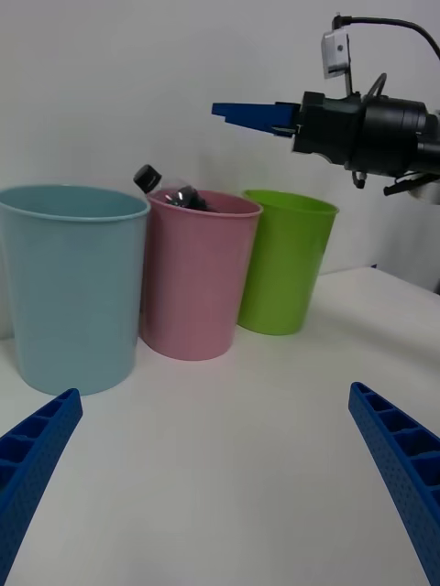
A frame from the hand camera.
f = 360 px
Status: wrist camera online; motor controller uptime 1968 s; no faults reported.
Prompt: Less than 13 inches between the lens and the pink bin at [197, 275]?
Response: No

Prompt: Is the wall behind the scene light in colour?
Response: Yes, it is.

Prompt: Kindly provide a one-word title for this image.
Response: Robotics

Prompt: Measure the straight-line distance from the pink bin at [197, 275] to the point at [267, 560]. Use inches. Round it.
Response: The straight-line distance between the pink bin at [197, 275] and the point at [267, 560] is 11 inches.

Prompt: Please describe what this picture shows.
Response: Three coloured plastic bins stand in a row on a white surface against a pale wall, with a black robotic arm fitted with a blue gripper at the upper right and two blue gripper fingers in the foreground.

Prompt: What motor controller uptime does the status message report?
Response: The reported motor controller uptime is 1968 s.

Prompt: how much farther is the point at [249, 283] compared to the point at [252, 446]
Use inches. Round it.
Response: Subtracting the depth of the point at [252, 446] from that of the point at [249, 283] gives 8 inches.

